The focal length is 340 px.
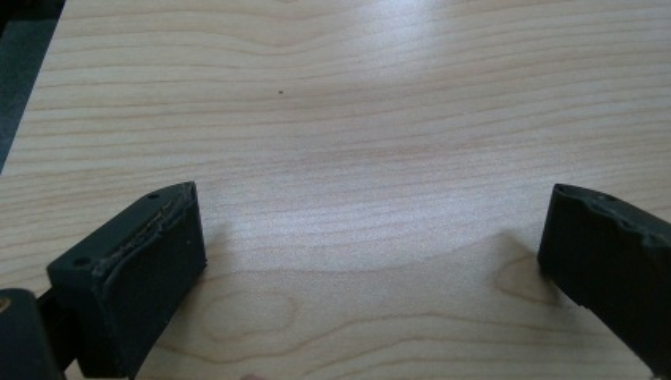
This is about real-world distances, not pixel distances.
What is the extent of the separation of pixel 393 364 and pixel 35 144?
12.9cm

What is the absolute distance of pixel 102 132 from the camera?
11.2cm

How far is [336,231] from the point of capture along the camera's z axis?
0.097m

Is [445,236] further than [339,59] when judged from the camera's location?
No

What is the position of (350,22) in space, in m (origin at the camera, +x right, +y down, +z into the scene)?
(0.006, -0.065, 0.133)

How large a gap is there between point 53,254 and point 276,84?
0.084 m

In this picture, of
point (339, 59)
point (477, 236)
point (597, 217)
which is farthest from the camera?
point (339, 59)

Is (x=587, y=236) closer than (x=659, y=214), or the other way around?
(x=587, y=236)

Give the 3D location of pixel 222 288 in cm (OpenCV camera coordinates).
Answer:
(-3.0, 2.7, 9.1)

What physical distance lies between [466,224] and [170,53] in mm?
120

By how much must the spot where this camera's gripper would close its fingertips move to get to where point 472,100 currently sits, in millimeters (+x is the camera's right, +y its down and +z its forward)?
(37, -37, 4)

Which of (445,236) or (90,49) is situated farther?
(90,49)

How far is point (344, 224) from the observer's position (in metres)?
0.099

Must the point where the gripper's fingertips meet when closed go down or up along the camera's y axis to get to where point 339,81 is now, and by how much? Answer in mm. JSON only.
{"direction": "up", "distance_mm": 45}

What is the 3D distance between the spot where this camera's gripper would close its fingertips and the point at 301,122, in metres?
0.036

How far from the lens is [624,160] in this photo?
0.106 meters

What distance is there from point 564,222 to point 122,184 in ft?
0.389

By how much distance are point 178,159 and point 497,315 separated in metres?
0.103

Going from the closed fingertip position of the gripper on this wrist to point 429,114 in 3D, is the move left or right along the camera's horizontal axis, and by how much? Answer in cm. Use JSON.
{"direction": "right", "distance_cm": 2.1}

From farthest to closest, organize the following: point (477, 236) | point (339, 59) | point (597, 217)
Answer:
point (339, 59) > point (477, 236) > point (597, 217)

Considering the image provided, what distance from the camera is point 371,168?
0.348ft

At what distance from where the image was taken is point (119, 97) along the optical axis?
118 millimetres

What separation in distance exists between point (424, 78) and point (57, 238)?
0.412 ft

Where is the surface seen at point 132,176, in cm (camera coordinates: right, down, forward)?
(-6.2, -0.4, 10.5)

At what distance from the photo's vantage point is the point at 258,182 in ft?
0.342

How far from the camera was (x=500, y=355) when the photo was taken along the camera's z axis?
0.084 m

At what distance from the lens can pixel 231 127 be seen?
11.3cm
